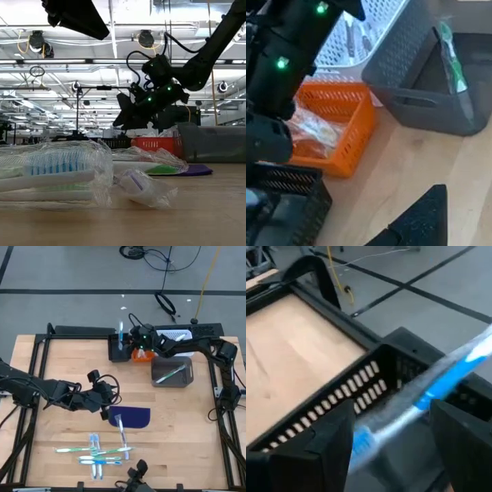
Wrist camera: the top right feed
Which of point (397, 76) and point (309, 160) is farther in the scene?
point (397, 76)

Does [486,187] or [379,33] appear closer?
[486,187]

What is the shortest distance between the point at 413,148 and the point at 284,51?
0.573ft

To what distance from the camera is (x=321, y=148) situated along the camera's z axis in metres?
0.404

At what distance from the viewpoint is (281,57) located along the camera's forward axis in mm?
310

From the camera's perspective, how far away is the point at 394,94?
0.376 meters

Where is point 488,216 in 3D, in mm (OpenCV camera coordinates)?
(113, 90, 309)

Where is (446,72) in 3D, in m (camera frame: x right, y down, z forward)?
(0.103, -0.067, 0.447)

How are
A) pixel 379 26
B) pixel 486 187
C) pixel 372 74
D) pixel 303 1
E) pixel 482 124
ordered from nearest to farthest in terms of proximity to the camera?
1. pixel 303 1
2. pixel 486 187
3. pixel 482 124
4. pixel 372 74
5. pixel 379 26

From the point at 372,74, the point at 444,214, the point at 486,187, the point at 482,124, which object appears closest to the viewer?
the point at 444,214

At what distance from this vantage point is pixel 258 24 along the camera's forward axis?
12.27 inches

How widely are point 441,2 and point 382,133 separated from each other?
0.661 ft

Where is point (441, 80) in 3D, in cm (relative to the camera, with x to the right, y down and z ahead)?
(9.6, -5.6, 44.8)

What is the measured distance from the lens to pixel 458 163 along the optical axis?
360 mm

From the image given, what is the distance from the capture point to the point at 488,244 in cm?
29.3

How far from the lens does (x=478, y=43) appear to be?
45.9 cm

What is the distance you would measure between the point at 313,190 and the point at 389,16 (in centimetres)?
32.0

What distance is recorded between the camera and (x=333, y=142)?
394 millimetres

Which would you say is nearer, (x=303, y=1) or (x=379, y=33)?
(x=303, y=1)

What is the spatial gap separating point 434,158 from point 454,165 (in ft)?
0.086

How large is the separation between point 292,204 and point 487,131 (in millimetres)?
242

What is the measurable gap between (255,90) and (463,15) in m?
0.295

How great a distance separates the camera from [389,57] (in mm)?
429
